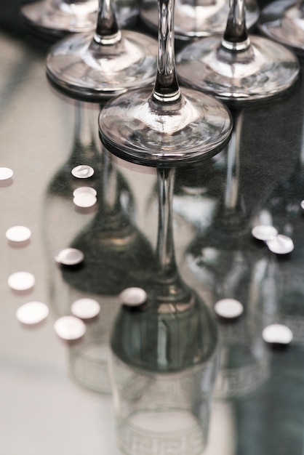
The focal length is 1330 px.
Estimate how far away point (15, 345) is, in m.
0.567
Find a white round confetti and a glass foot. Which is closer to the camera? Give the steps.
White round confetti: at (32, 312), depth ≈ 58.3 cm
Glass foot: at (164, 127), depth ≈ 71.4 cm
Depths: 58.3 < 71.4
Closer: white round confetti
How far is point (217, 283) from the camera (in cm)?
60.5
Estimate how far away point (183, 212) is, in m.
0.655
